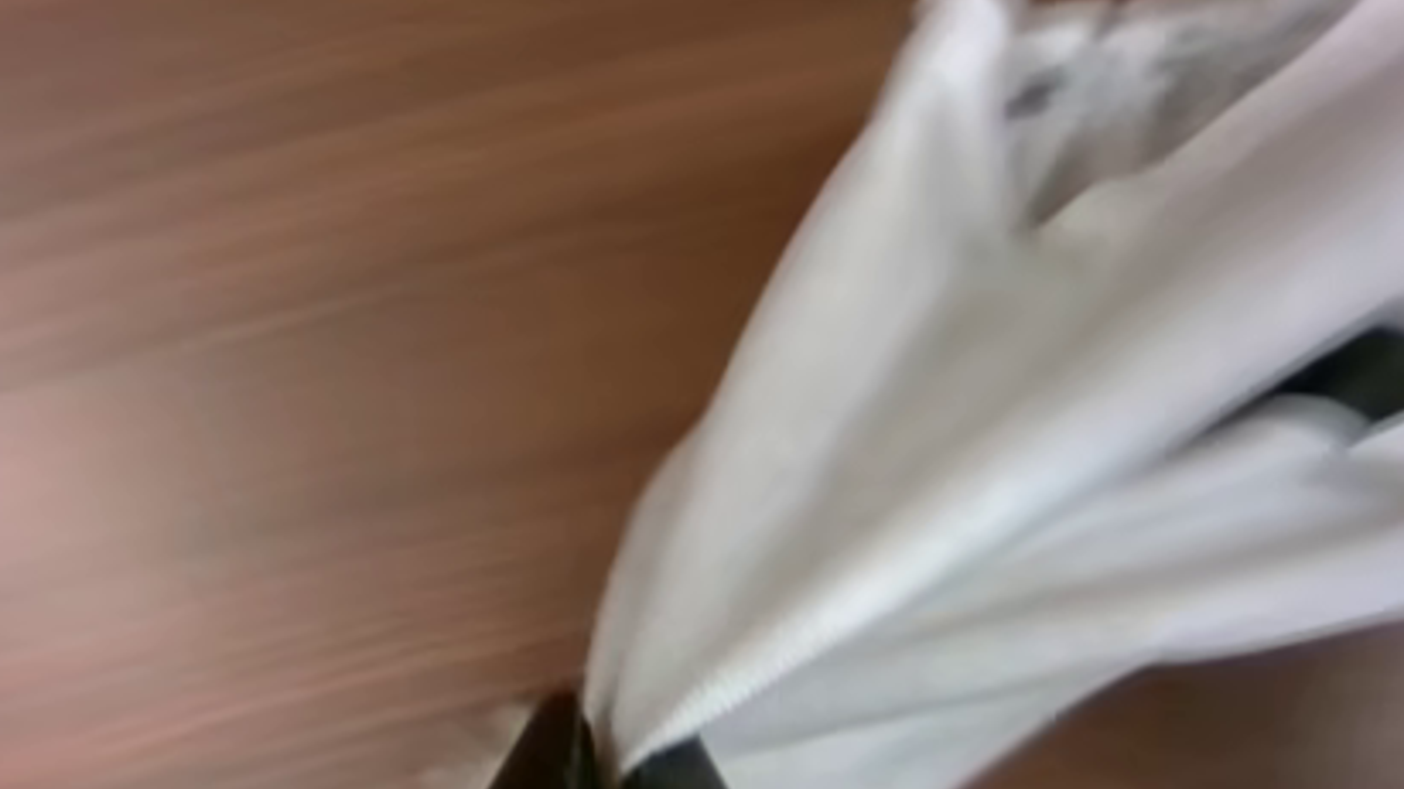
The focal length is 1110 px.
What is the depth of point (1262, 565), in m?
0.282
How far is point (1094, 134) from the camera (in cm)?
28.7
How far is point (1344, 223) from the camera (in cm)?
26.9
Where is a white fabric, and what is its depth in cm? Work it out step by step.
Location: (1228, 165)
Opposite edges: (1061, 5), (1312, 633)
Apparent size = sqrt((1312 - 1061)^2 + (633 - 5)^2) = 676 px
Real size ≈ 17.6 cm
Depth = focal length * real size / apparent size = 1110 * 17.6 / 676 = 28.9 cm
